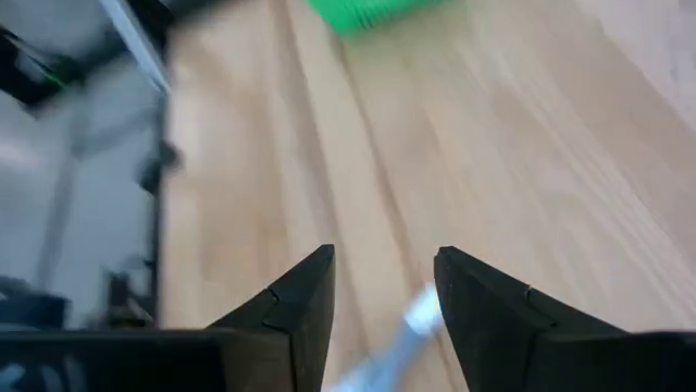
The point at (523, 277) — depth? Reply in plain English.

The distance between the lens and the point at (523, 277) is 21.6 cm.

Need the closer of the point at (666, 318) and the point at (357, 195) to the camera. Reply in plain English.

Between the point at (666, 318) and the point at (357, 195), the one closer to the camera is the point at (666, 318).

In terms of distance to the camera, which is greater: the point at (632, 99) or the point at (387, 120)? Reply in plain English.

Seen from the camera, of the point at (632, 99) and the point at (387, 120) the further one is the point at (387, 120).

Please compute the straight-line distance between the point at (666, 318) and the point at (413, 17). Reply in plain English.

The point at (666, 318) and the point at (413, 17) are 30.5 cm apart.

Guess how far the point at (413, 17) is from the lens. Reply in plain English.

The depth of the point at (413, 17) is 34.2 cm.

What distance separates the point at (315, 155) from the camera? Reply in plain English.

The range from the camera to the point at (315, 155) is 31.9 cm.

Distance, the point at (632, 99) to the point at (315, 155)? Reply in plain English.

The straight-line distance between the point at (632, 99) and the point at (315, 155) is 23.7 cm.

